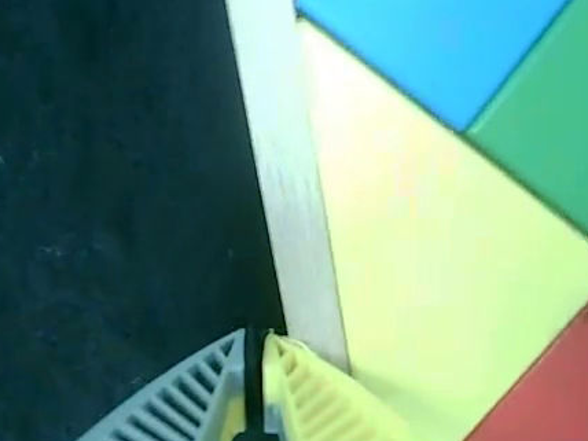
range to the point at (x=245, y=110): 11 centimeters.
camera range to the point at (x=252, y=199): 11 centimeters.
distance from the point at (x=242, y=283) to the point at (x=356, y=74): 5 centimeters.
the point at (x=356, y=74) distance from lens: 12 centimeters.
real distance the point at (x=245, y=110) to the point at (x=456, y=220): 5 centimeters.
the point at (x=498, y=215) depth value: 13 centimeters.
